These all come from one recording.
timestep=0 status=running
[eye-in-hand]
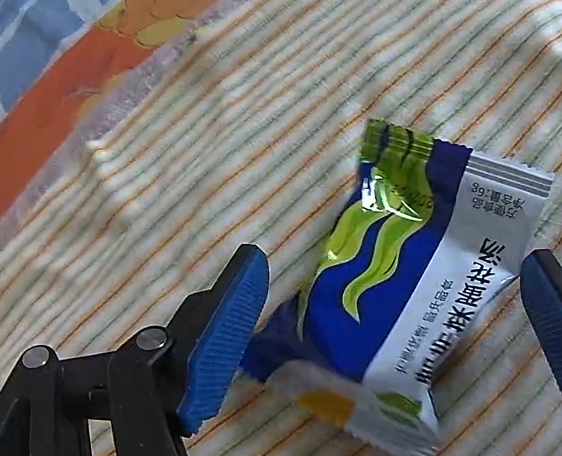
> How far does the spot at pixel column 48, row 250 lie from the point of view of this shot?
About 20 cm.
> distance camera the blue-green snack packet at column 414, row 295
It's about 12 cm away.
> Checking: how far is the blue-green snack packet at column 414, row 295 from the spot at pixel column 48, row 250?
About 18 cm, straight-line.
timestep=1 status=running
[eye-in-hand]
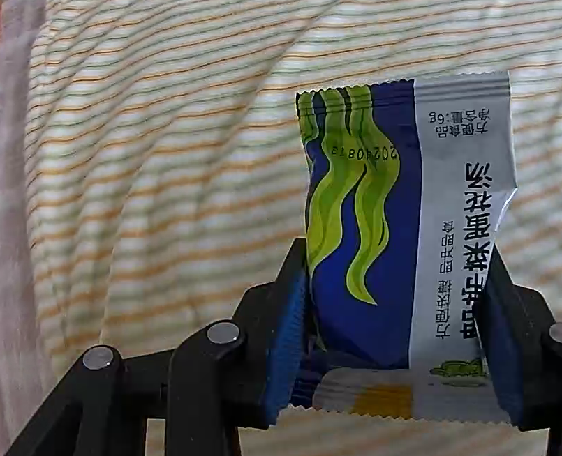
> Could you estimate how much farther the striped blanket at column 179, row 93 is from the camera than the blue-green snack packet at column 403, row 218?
Roughly 12 cm farther from the camera.
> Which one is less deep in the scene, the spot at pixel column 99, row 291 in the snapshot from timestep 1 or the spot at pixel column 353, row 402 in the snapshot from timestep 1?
I'd say the spot at pixel column 353, row 402 in the snapshot from timestep 1.
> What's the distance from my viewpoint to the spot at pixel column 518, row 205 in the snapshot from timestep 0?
Estimated at 11 cm.
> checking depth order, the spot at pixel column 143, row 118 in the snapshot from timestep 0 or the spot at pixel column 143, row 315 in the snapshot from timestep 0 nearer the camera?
The spot at pixel column 143, row 315 in the snapshot from timestep 0 is closest.
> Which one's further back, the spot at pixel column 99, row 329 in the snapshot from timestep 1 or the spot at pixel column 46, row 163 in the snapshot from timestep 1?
Probably the spot at pixel column 46, row 163 in the snapshot from timestep 1.
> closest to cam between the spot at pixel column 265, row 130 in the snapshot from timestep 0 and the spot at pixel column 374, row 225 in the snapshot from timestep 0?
The spot at pixel column 374, row 225 in the snapshot from timestep 0 is nearer.
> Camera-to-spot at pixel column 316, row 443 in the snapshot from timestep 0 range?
Looks like 13 cm.
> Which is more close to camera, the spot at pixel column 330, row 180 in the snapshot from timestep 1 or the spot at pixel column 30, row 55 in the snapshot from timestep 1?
Should be the spot at pixel column 330, row 180 in the snapshot from timestep 1.
